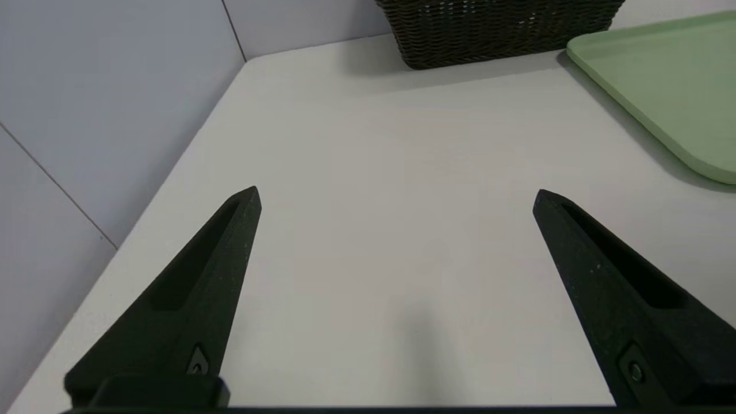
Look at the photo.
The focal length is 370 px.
| the spot at column 34, row 18 distance from viewpoint (centimeters) | 26 |
| the spot at column 281, row 388 distance from viewpoint (centimeters) | 19 |
| the spot at column 617, row 169 distance from viewpoint (centimeters) | 26 |
| the spot at column 600, row 258 distance from viewpoint (centimeters) | 9 |
| the spot at column 454, row 286 distance from viewpoint (centimeters) | 21 |
| the spot at column 443, row 188 distance from viewpoint (centimeters) | 28 |
